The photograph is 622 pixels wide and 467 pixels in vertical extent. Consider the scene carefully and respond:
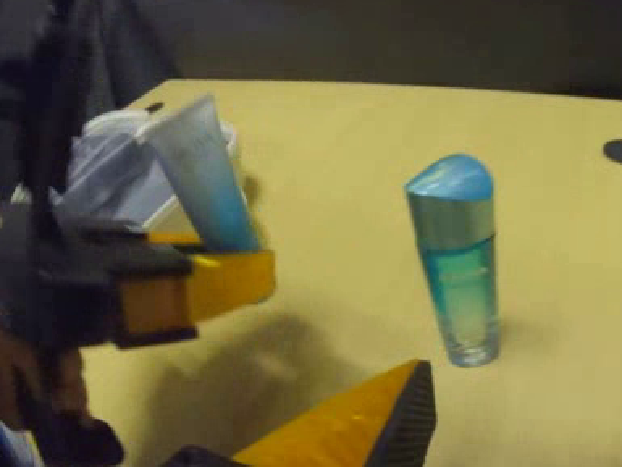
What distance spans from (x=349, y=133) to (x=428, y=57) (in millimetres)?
225

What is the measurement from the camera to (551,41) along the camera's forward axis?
2.118 ft

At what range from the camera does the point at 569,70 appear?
66.0cm

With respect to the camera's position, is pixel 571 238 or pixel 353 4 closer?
pixel 571 238

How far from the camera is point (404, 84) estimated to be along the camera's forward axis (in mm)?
814

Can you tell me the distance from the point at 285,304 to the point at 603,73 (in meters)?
0.57

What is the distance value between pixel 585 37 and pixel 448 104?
0.735ft

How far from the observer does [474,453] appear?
283 mm

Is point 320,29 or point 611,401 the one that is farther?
point 320,29

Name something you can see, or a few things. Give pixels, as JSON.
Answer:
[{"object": "tube", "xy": [199, 173]}, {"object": "upright blue-capped bottle", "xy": [454, 256]}]

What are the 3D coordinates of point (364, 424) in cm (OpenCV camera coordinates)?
(1.0, 5.4, 12.6)

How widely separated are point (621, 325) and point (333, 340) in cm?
21.2

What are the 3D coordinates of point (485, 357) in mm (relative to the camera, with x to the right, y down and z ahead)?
(109, 94, 326)

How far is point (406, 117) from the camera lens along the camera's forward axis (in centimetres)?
68.6

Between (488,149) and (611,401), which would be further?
(488,149)

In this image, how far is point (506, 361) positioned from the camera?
0.33 metres

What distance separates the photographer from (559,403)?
29.4cm

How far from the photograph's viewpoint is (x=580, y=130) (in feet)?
1.84
